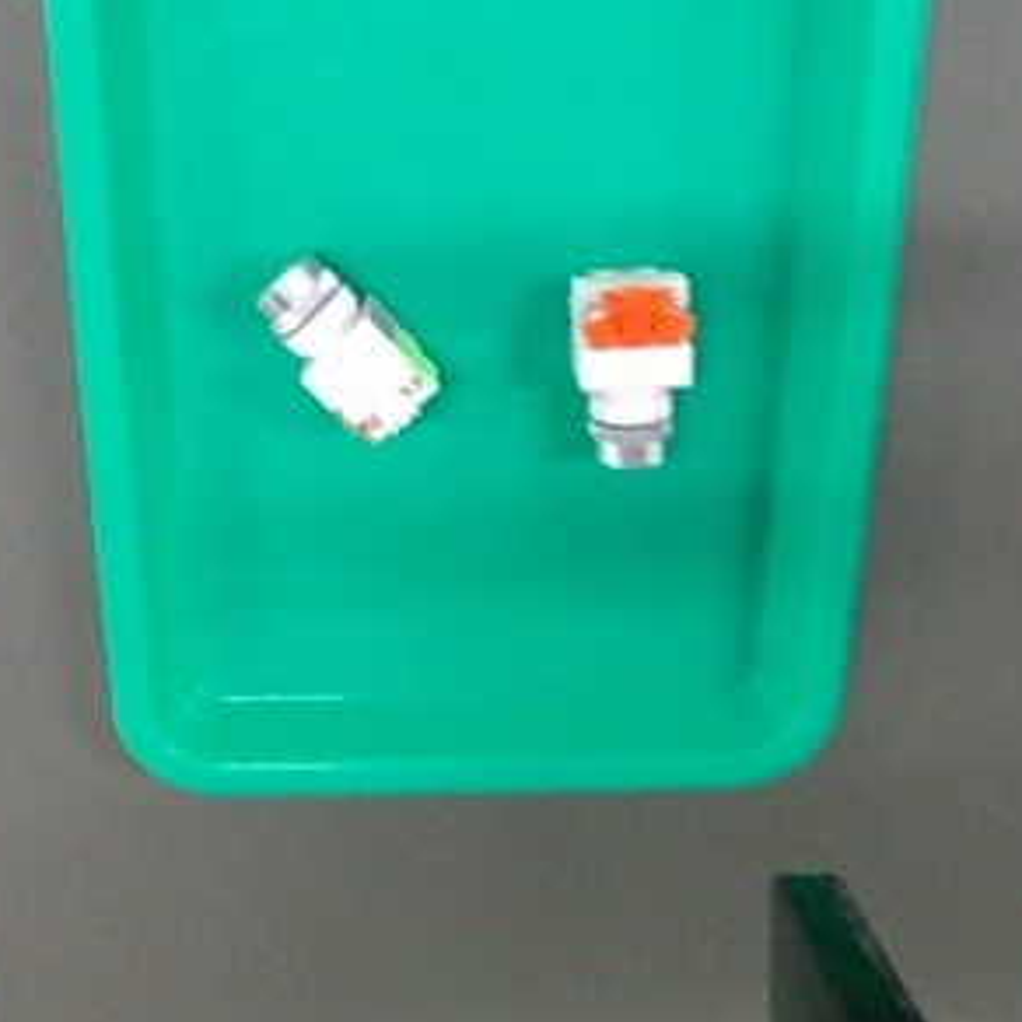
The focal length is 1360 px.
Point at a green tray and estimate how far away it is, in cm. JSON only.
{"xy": [474, 57], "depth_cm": 43.6}
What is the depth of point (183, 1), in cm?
42.6
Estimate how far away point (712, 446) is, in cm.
48.6
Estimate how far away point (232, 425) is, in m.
0.477
